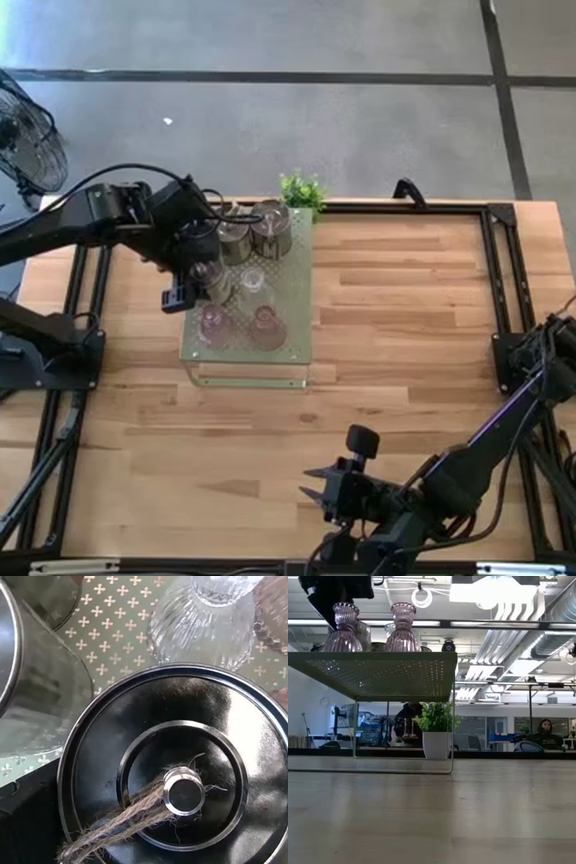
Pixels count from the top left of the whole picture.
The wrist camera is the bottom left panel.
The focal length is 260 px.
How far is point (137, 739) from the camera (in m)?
0.083
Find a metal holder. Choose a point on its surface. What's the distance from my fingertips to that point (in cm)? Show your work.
Where the fingertips would meet: pixel (178, 768), depth ≈ 11.0 cm
Metal holder: pixel (186, 768), depth ≈ 7.9 cm
Ahead = object depth − fingertip depth = 7.9 − 11.0 = -3.1 cm
Right of the fingertips ≈ -0.1 cm
Down from the fingertips ≈ -0.5 cm
Straight-line distance = √(ahead² + right² + down²) = √((-3.1)² + (-0.1)² + (-0.5)²) = 3.1 cm
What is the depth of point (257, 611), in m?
0.170
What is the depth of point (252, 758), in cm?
8.0
